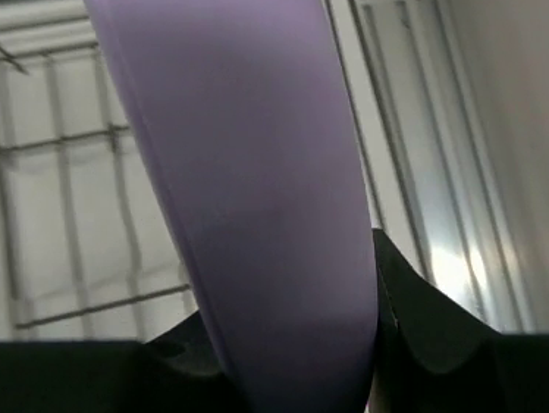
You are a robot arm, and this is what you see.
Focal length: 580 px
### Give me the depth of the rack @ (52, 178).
Maybe 393 mm.

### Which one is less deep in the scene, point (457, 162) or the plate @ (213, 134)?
The plate @ (213, 134) is the nearer one.

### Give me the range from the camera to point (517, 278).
It's 400 mm away.

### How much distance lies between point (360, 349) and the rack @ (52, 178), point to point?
~348 mm

